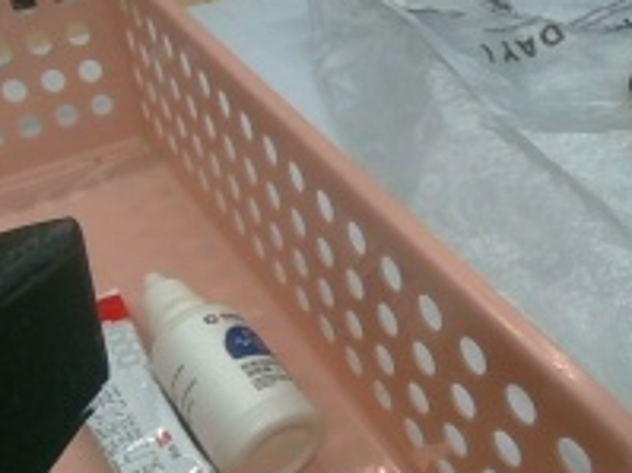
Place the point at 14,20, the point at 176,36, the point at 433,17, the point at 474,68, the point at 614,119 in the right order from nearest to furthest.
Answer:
the point at 176,36 → the point at 14,20 → the point at 614,119 → the point at 474,68 → the point at 433,17

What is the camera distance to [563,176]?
290 mm

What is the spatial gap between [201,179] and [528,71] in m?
0.184

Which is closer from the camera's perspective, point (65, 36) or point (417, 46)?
point (65, 36)

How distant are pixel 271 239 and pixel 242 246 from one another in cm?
3.3

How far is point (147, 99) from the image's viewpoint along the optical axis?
298 millimetres

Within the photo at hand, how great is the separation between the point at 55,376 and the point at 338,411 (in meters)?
0.143

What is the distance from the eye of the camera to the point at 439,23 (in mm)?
391

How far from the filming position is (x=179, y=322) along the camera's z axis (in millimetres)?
206

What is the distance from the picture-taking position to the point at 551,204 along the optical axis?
0.915ft

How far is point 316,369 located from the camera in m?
0.224

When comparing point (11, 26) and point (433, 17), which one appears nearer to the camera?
point (11, 26)

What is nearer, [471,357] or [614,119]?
[471,357]

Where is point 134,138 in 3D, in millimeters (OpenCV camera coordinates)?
(-78, -43, 322)

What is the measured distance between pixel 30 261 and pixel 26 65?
238 mm

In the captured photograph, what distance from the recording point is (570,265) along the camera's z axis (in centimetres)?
25.4

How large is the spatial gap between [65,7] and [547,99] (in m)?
0.215

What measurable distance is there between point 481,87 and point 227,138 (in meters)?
0.163

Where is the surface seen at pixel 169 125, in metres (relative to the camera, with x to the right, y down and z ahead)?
(-0.056, -0.043, 0.283)

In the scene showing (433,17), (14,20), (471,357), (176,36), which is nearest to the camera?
(471,357)

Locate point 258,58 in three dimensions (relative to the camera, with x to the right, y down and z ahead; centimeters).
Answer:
(-2.9, -9.5, 38.5)

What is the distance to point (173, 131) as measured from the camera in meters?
0.283

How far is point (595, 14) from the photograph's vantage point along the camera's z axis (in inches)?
15.71
